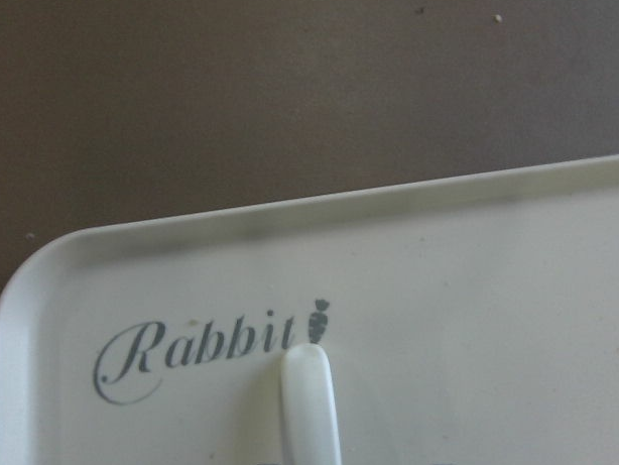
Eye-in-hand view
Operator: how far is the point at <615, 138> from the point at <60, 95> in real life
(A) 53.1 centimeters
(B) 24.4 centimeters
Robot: B
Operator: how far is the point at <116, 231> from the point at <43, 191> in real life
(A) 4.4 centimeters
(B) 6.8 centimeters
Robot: A
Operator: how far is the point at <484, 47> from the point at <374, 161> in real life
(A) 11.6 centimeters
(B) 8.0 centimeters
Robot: B
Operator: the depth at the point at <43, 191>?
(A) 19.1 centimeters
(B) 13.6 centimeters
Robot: A
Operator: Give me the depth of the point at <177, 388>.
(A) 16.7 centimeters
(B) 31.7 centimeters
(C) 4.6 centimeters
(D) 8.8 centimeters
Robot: A
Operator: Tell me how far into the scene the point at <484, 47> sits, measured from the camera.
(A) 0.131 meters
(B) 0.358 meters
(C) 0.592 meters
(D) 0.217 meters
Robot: D
